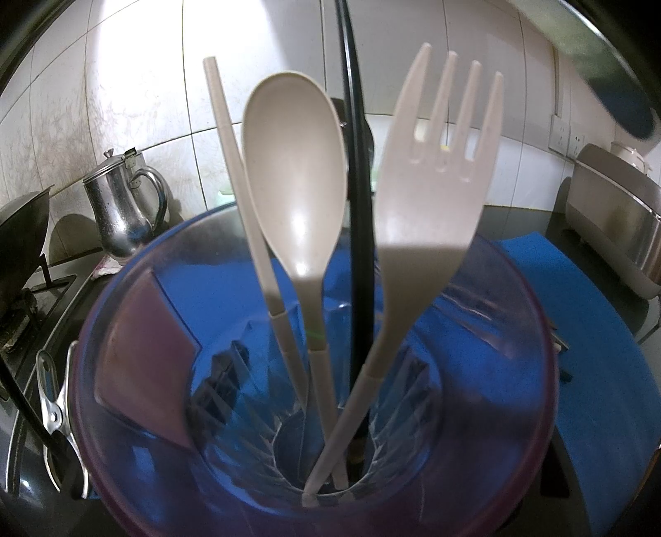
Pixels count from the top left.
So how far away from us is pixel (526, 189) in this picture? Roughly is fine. Maybe 16 inches.
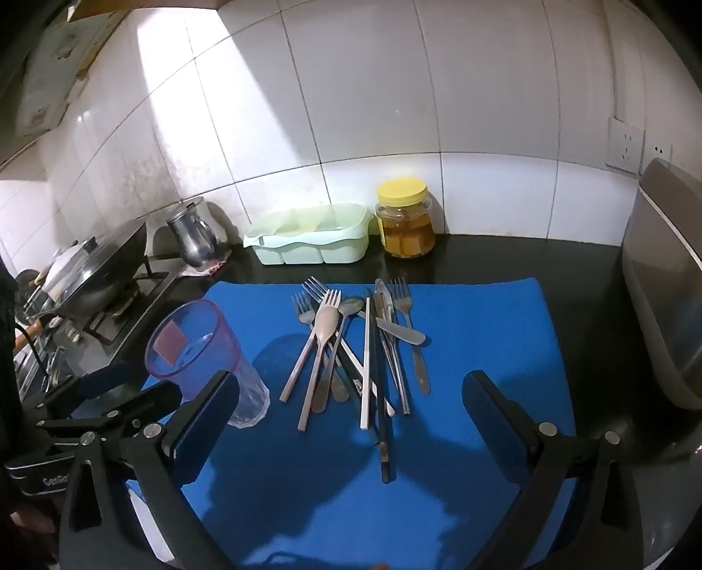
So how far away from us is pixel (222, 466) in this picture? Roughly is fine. Maybe 9 inches.
